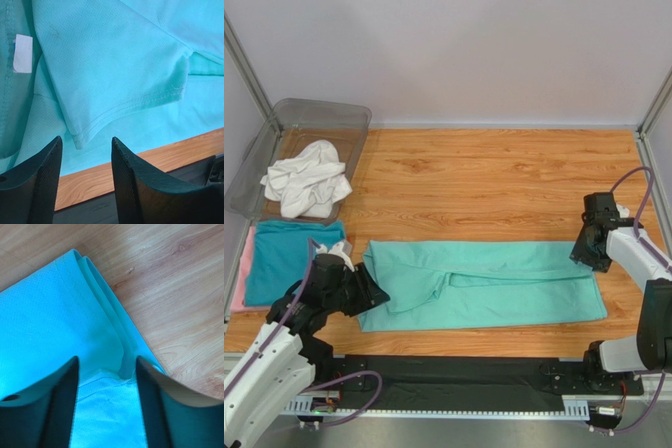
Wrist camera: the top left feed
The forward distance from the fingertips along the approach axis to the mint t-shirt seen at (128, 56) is 8.6 centimetres.
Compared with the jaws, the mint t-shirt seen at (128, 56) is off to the right.
